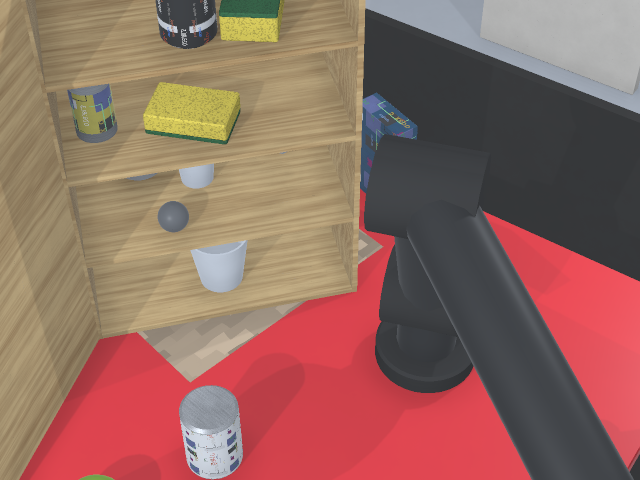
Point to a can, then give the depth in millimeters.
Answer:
[211, 431], 1364 millimeters

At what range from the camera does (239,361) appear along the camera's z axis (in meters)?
1.575

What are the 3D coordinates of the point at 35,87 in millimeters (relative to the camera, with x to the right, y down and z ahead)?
(-321, -172, 1261)

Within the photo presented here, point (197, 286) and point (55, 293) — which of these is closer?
point (55, 293)

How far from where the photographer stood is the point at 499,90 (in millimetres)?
1863

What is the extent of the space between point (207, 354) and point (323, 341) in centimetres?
16.6

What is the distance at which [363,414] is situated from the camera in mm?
1511

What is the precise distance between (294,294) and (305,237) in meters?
0.118

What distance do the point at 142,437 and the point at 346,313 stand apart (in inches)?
13.74

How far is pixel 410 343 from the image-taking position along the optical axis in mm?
1513

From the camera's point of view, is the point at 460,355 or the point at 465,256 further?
the point at 460,355

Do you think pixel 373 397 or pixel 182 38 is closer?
pixel 182 38

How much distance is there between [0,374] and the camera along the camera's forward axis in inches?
52.25

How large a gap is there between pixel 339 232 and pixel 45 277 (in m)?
0.474

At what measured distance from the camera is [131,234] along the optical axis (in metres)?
1.530

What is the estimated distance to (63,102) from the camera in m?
1.494

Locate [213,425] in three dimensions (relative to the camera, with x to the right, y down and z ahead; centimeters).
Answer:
(-13.0, 22.7, 136.8)

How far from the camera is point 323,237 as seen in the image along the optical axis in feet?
5.682

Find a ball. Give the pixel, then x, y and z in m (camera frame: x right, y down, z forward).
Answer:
(173,216), at (-0.197, -0.032, 1.502)
